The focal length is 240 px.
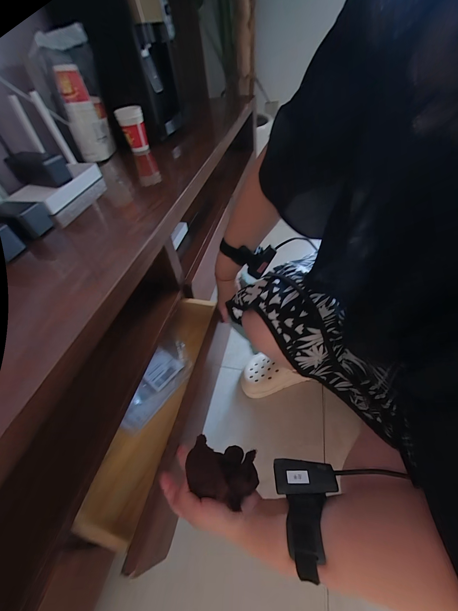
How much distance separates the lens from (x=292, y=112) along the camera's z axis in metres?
0.273

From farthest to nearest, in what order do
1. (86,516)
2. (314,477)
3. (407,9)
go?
(86,516) → (314,477) → (407,9)

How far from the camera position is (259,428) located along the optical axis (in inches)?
25.43

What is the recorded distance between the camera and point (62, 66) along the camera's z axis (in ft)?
1.960

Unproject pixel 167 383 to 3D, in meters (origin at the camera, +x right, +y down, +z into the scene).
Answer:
(-0.148, 0.187, 0.571)

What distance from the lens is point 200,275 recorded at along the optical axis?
962mm

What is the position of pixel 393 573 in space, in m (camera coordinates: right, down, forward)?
(0.147, 0.239, 0.212)

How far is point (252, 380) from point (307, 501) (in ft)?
1.252

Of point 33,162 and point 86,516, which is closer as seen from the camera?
point 86,516

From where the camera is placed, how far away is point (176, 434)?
395 millimetres

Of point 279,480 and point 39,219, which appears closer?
point 279,480

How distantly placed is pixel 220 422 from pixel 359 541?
457 millimetres

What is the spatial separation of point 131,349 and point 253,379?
1.079ft

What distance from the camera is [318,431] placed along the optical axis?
0.614 m

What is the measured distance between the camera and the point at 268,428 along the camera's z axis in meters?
0.643

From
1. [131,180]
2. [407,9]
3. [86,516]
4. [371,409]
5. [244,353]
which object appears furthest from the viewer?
[131,180]

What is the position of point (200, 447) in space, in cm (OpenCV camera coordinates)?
(-3.8, 19.0, 31.9)

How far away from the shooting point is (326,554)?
9.26 inches

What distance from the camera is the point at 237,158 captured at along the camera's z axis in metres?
1.369

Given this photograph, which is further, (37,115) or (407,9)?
(37,115)

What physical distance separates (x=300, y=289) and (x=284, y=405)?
0.475 meters

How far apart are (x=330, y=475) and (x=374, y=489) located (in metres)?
0.050

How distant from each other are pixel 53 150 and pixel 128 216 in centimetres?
27.8
